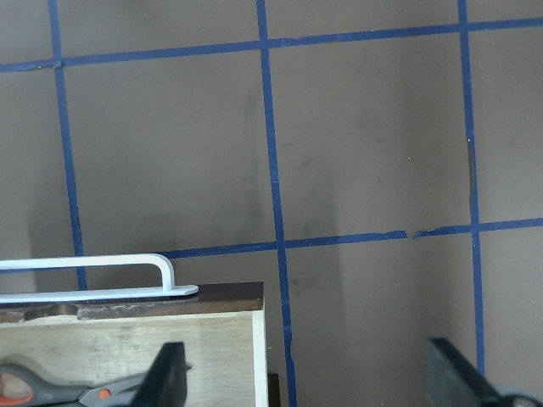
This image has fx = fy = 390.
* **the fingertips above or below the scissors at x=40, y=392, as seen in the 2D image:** above
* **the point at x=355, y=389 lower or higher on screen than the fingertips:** lower
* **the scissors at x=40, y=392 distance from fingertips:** 12.6 inches
